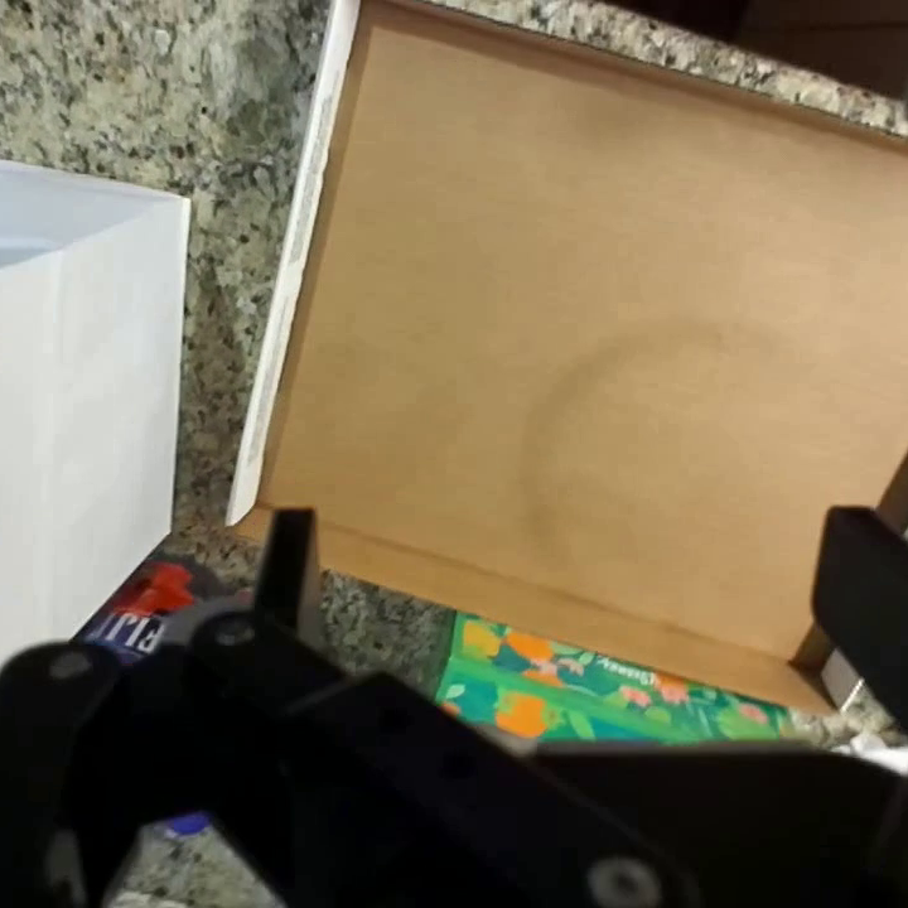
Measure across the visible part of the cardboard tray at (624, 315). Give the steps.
Physical size ~ 32.8 cm
Edges: (575, 643), (738, 91)
Apparent size = sqrt((738 - 575)**2 + (643 - 91)**2) = 576 px
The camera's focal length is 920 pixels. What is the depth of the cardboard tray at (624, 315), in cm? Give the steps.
Depth = focal length * physical size / apparent size = 920 * 32.8 / 576 = 52.4 cm
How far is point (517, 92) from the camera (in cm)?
48.9
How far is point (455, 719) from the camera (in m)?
0.09
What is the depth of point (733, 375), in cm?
52.9
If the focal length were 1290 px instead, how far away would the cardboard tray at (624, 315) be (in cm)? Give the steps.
Depth = focal length * physical size / apparent size = 1290 * 32.8 / 576 = 73.5 cm
